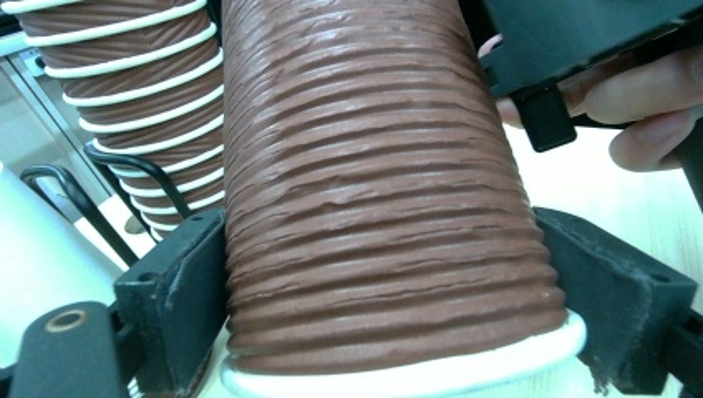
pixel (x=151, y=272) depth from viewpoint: 6.5 centimetres
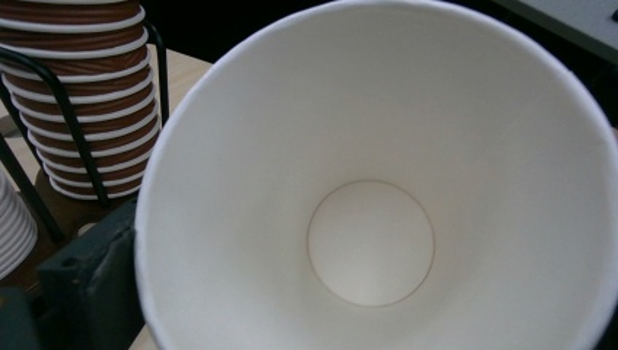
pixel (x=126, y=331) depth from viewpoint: 6.4 centimetres
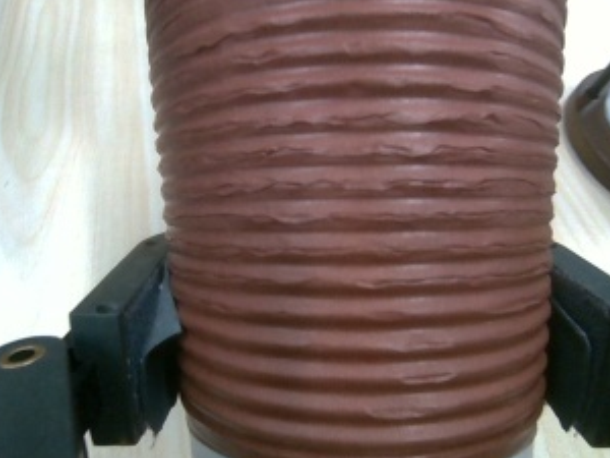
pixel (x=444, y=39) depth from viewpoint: 4.8 centimetres
